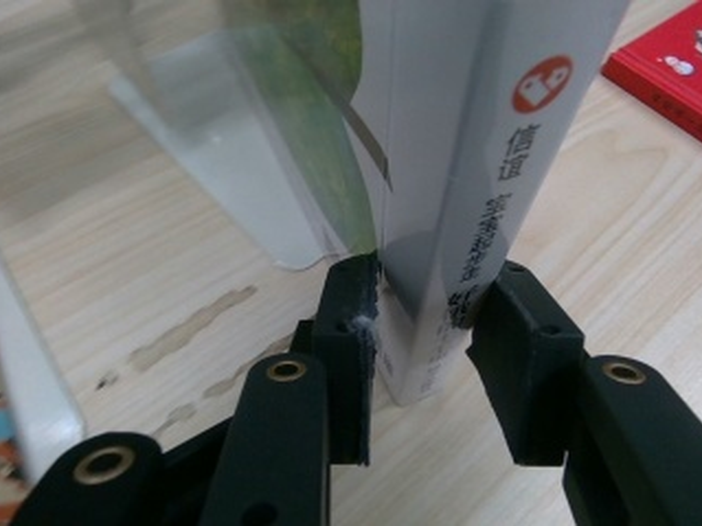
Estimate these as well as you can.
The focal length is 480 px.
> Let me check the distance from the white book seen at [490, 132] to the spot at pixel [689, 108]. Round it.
Roughly 20 cm in a straight line.
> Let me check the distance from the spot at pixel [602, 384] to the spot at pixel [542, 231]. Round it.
Close to 12 cm.
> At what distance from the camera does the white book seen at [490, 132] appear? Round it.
5 cm.
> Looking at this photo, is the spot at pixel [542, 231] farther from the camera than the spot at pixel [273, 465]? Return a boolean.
true
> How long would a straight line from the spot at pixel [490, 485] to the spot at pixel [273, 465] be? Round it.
approx 10 cm
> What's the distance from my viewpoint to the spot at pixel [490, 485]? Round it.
It's 13 cm away.
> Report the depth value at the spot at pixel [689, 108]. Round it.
Close to 20 cm.
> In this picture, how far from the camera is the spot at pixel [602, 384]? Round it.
It's 6 cm away.
